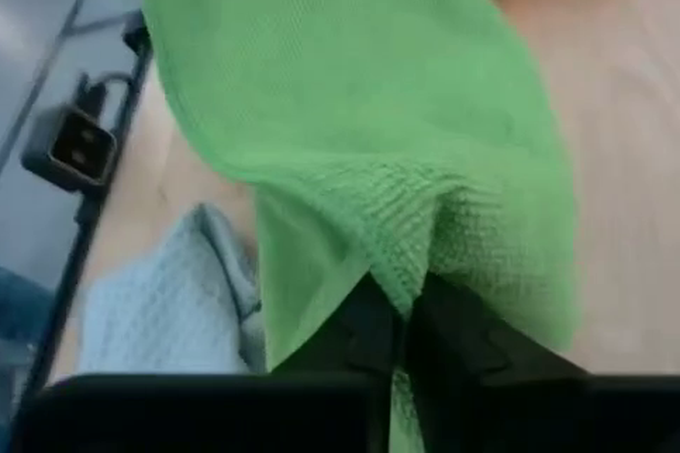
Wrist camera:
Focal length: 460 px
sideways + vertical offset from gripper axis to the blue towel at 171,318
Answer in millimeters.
98 mm to the left, 75 mm down
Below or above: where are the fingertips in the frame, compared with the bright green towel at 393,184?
below
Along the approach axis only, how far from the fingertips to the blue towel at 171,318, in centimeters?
9 cm
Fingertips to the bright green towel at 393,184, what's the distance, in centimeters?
3 cm
